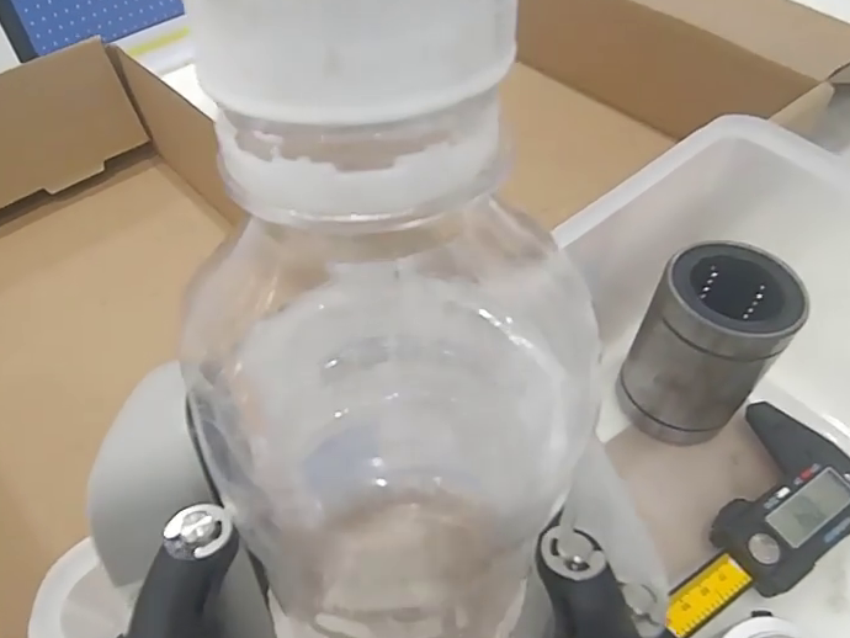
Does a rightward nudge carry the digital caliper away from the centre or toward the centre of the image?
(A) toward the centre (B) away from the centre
B
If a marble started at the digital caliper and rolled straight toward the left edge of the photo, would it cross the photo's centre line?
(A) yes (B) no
A
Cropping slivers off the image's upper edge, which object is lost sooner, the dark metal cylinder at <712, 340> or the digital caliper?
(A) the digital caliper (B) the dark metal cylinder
B
